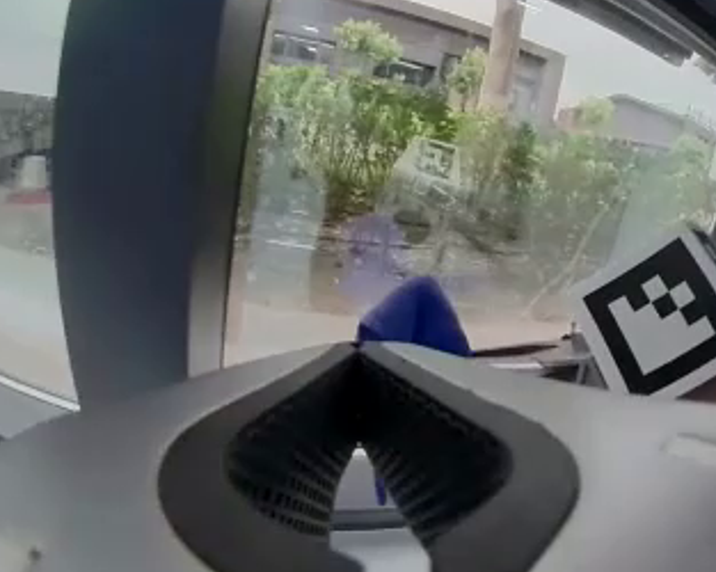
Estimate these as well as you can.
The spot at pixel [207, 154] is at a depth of 18.2 cm.
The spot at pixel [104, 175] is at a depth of 16.1 cm.
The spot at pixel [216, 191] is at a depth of 21.6 cm.
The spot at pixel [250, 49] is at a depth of 18.5 cm.
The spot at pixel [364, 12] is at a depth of 25.1 cm.
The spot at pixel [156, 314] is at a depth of 21.6 cm.
